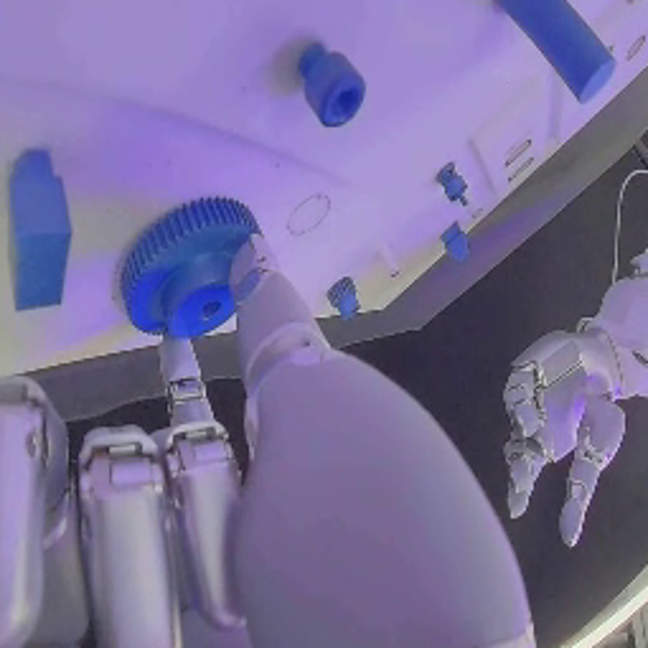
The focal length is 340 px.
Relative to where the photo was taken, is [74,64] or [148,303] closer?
[74,64]

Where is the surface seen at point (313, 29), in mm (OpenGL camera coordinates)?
(-1, 57, -73)

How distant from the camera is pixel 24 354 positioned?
4.14 inches

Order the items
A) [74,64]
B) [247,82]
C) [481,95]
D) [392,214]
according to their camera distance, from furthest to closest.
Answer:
1. [392,214]
2. [481,95]
3. [247,82]
4. [74,64]

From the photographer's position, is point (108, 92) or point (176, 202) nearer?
point (108, 92)

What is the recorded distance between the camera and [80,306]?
111 millimetres

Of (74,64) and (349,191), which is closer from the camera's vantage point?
(74,64)

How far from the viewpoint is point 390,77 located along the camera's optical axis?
0.347ft

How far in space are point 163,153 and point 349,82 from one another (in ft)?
0.176

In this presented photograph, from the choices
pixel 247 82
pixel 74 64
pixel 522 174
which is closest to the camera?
pixel 74 64

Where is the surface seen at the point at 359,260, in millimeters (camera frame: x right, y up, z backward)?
(26, 37, -248)

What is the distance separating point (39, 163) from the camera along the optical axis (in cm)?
6.0

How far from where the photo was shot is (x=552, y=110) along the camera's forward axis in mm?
209

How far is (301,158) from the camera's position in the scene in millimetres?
125

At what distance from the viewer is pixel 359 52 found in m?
0.088

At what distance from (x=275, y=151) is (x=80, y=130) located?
0.065 m

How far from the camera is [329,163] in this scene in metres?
0.136

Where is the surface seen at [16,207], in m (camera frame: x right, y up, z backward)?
(-0.062, 0.022, -0.052)

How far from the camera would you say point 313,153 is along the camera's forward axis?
126 mm

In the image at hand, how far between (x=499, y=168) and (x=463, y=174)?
31mm

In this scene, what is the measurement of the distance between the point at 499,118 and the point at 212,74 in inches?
6.83

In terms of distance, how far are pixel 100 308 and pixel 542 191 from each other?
0.494 meters

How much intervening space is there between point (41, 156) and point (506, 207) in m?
0.415
